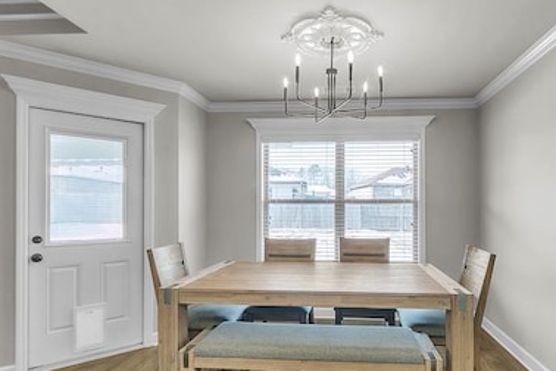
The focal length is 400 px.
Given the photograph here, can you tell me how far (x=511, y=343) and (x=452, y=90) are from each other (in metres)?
2.39

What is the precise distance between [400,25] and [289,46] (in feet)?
2.64

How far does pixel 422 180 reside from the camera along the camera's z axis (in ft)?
13.7

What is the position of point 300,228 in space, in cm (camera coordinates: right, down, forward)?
(28, 49, 452)

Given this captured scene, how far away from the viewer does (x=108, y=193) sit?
11.8 feet

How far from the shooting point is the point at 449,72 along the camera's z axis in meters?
3.35

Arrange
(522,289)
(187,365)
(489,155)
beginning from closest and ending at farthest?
(187,365)
(522,289)
(489,155)

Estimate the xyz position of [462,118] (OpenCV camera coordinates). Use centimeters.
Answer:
(199, -72, 413)

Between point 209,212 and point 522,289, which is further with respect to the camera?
point 209,212

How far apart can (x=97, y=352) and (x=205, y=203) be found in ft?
5.80

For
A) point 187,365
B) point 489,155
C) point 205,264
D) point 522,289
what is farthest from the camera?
point 205,264

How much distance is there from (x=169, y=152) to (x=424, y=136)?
2.57m

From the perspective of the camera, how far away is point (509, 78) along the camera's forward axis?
319cm

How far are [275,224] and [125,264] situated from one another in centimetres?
160

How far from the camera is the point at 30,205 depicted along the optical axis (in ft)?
10.5

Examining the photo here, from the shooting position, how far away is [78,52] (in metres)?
3.28

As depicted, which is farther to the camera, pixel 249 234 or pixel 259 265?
pixel 249 234

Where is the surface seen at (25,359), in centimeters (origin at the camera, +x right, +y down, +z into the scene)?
(-176, 125, 310)

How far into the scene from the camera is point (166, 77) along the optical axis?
381 centimetres

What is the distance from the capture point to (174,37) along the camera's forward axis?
290cm

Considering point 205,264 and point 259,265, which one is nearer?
point 259,265

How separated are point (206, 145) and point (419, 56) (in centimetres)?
255

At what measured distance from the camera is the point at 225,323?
2439 millimetres
